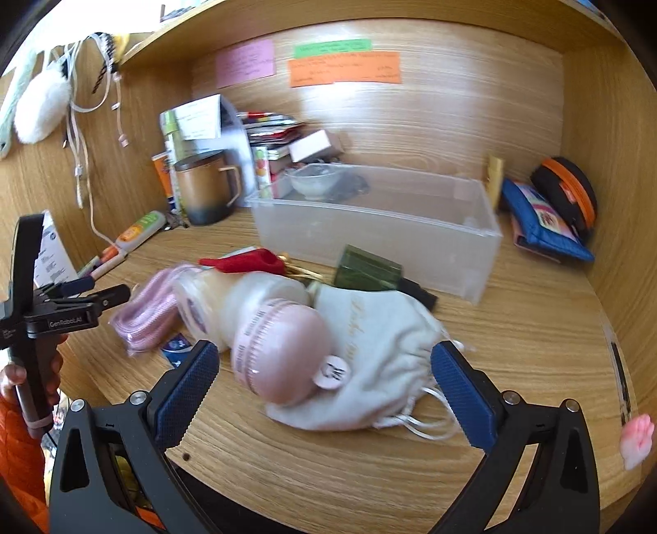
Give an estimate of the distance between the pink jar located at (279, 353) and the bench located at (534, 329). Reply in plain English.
The pink jar located at (279, 353) and the bench located at (534, 329) sit about 23.1 cm from each other.
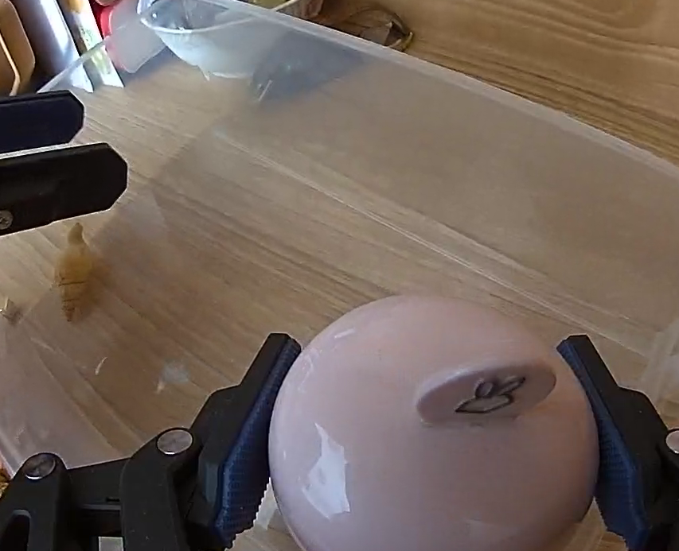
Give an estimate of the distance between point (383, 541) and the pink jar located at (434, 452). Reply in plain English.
Point (383, 541) and the pink jar located at (434, 452) sit about 1.7 cm from each other.
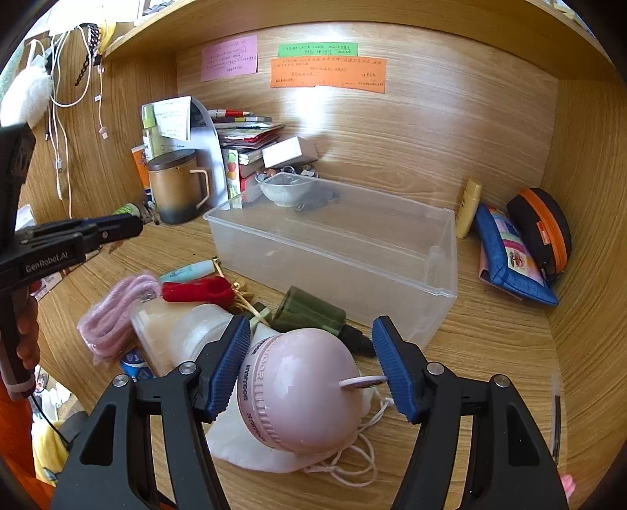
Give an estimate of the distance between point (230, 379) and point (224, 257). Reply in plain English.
Point (230, 379) and point (224, 257) sit about 21.4 cm from each other.
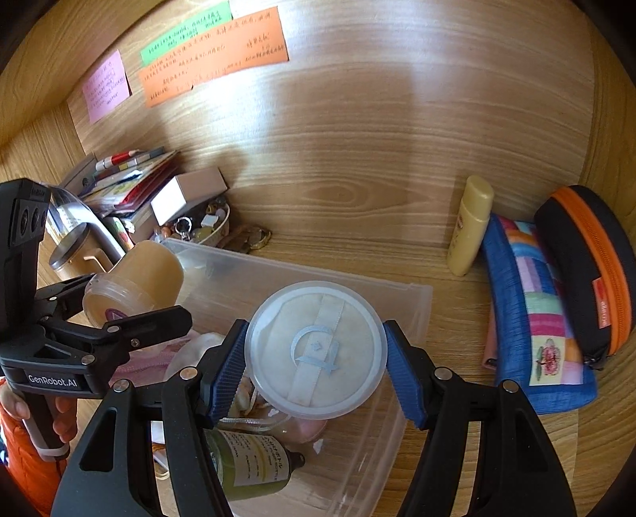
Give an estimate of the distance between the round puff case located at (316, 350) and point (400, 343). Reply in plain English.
The round puff case located at (316, 350) and point (400, 343) sit about 3.6 cm from each other.
